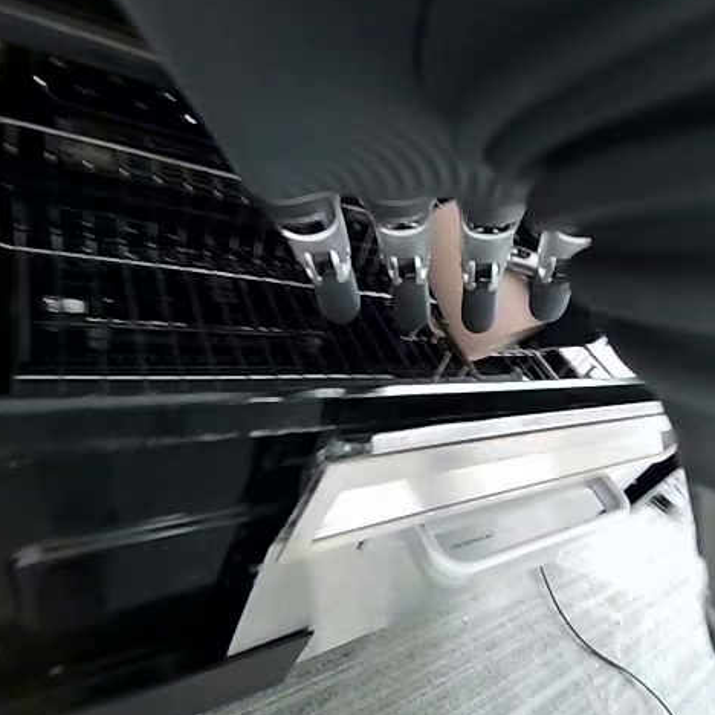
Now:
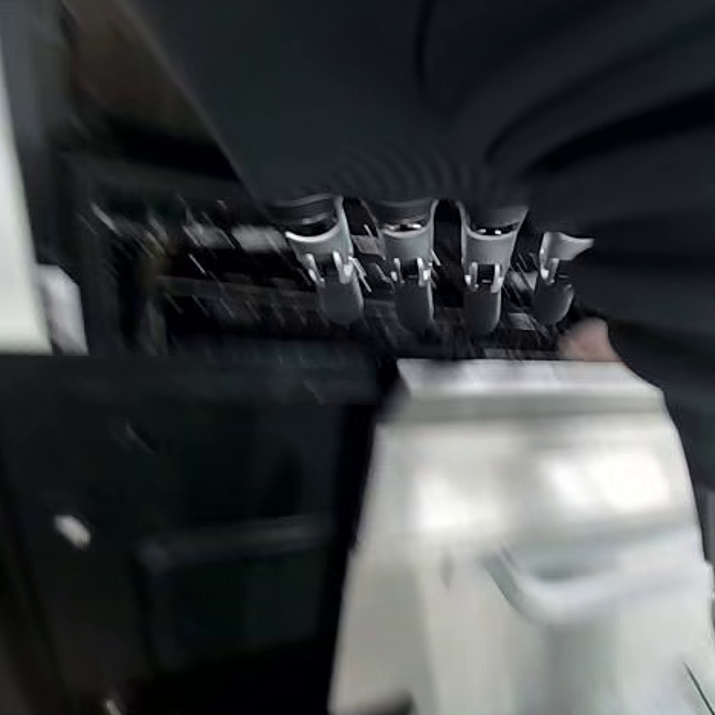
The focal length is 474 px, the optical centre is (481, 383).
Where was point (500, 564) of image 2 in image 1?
[416, 546]
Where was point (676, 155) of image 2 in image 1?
on the gripper
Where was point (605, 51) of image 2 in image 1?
on the gripper
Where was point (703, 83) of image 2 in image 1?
on the gripper
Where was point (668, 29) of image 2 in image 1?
on the gripper
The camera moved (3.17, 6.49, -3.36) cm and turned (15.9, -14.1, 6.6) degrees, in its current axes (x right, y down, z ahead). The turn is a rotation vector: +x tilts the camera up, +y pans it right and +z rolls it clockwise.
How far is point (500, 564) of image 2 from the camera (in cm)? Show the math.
In image 1: (416, 546)
Lens distortion: small
With the camera's turn undone = (416, 546) rotated by (-15.9, 14.1, -6.6) degrees = (564, 715)
Disparity in y = 715 − 564 = 151 px
Pixels from centre = 715 − 383 = 332 px
Depth = (focal length × move down − pixels from centre × move ahead) / disparity = (474 × 6.49 − 332 × (-3.36)) / 151 = (3076.26 − (-1115.52)) / 151 = 4191.78 / 151 = 27.8 cm
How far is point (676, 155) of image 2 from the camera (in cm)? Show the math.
In image 1: it moves with the camera, so can't triangulate
Depth ≈ 5.3 cm
